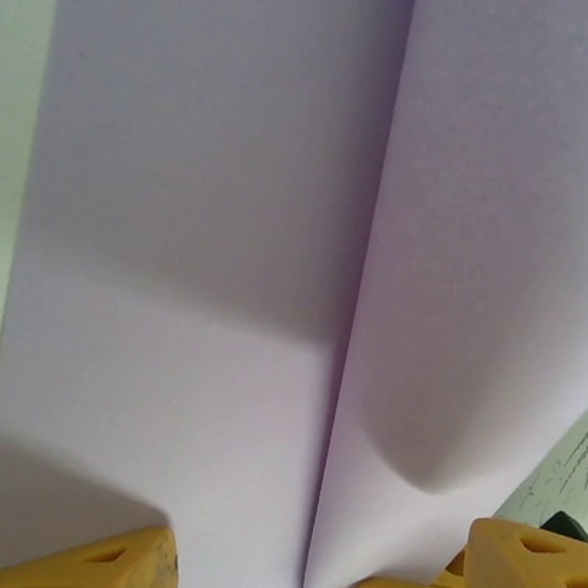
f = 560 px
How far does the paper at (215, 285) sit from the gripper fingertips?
around 4.8cm

